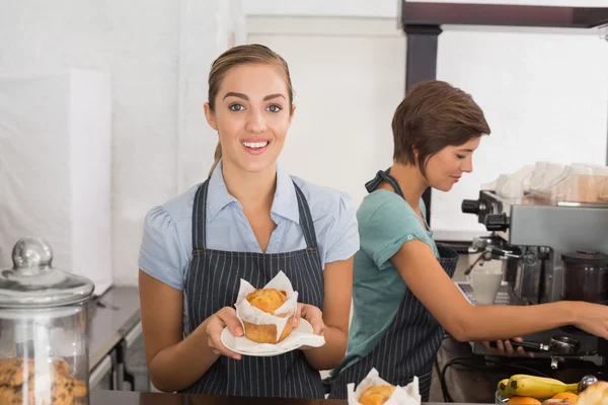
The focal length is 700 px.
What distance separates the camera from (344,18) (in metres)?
4.06

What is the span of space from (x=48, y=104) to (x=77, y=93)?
0.13 m

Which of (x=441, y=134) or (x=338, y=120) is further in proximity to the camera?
(x=338, y=120)

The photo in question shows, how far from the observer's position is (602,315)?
1.89 m

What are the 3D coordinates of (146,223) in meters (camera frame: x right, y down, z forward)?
(-0.37, 0.05, 1.64)

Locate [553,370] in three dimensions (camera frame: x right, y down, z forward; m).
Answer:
(0.73, 0.49, 2.05)

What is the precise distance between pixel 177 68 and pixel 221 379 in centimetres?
202

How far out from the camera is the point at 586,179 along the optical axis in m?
2.27

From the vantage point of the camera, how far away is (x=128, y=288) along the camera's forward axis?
3.38 m

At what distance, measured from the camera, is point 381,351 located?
2.06 metres

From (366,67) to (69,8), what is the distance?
1.77 metres

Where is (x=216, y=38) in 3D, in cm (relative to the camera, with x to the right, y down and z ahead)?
(-42, -78, 332)

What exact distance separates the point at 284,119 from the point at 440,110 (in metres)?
0.65

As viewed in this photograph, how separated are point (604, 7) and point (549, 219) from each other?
90 cm

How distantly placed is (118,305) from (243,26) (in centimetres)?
182

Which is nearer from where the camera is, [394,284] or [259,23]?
[394,284]

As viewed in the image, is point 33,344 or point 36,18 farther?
point 36,18

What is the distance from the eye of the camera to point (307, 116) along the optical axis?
14.0 ft

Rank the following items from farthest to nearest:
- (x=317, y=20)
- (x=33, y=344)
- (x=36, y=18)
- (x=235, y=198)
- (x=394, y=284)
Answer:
1. (x=317, y=20)
2. (x=36, y=18)
3. (x=394, y=284)
4. (x=235, y=198)
5. (x=33, y=344)

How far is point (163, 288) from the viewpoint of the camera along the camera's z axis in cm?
162

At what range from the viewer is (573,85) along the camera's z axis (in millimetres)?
4191

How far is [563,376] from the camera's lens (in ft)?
6.57

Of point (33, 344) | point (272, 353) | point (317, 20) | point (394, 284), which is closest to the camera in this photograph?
point (33, 344)
